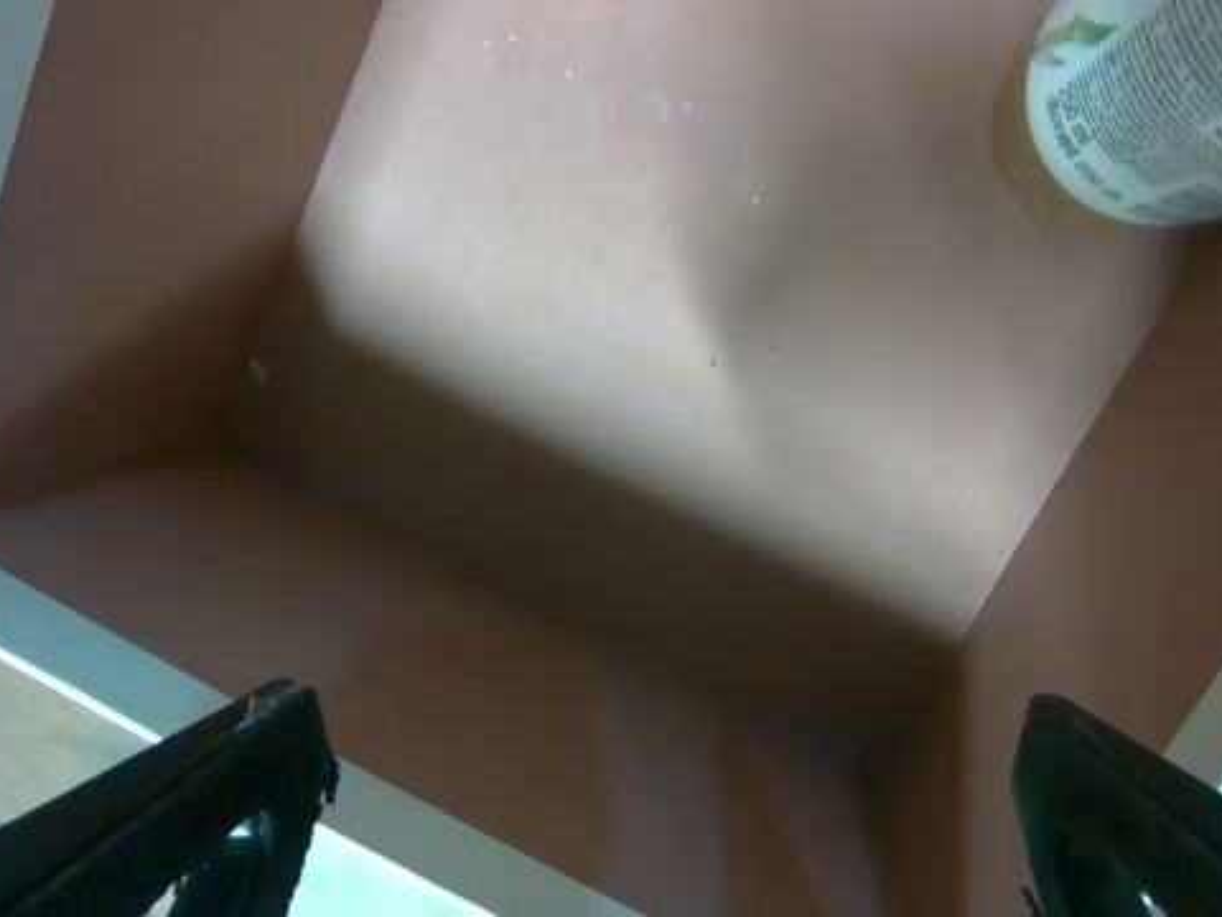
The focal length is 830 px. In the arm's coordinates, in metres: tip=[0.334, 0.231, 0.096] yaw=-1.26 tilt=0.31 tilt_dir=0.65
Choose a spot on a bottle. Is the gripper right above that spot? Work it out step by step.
Bottle: pixel (1195, 110)
Spot straight below the gripper: (706, 541)
Error right in the picture ≈ 0.068 m
Error up in the picture ≈ 0.079 m
Picture right, in the arm's axes = (cos(yaw), sin(yaw)) = (cos(-1.26), sin(-1.26)) = (0.306, -0.952)
Picture up, in the arm's axes = (-sin(yaw), cos(yaw)) = (0.952, 0.306)
Move = error right * picture right + error up * picture up = 0.068 * (0.306, -0.952) + 0.079 * (0.952, 0.306) = (0.096, -0.041) m
Target = tip + move = (0.334, 0.231) + (0.096, -0.041) = (0.430, 0.190) m
Length of the move = sqrt(0.096^2 + (-0.041)^2) = 0.104 m
Lined up (within 0.02 m)? 0.104 >= 0.02, so no
